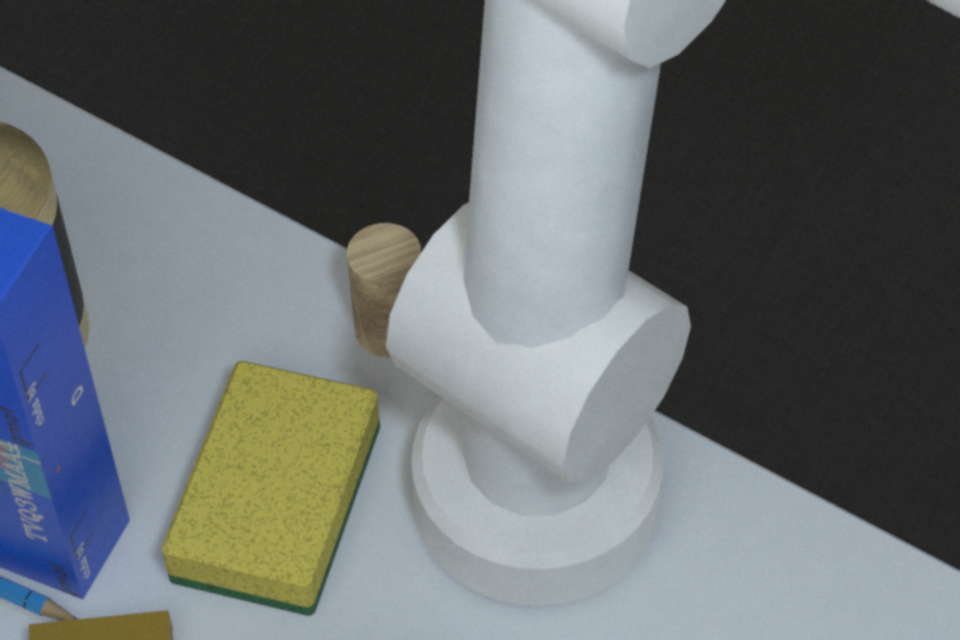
[request] the depth at the point at <625, 230> in cm? Just the number.
[reply] 74.4
[request] In three-dimensional space, how far apart are the point at <577, 122> and the sponge near <272, 488> in cm? Just the number.
[reply] 23.9
[request] The point at <488, 51> nearer to the lens than the sponge near <272, 488>?
[reply] Yes.
[request] What depth would a depth sensor at the camera report for the cylinder near <378, 279> in cm? Just the number.
[reply] 89.5
[request] What distance is the point at <896, 349> from the camera at in cm? Just the number.
[reply] 188.4
[request] Estimate depth: the point at <577, 122>. Use cm. Just the number.
[reply] 69.2
[request] What depth does the camera see the point at <784, 42> at in cm? Just the number.
[reply] 207.3
[request] I need to know if the point at <476, 49> is closer than 380 cm to the camera.
[reply] Yes.
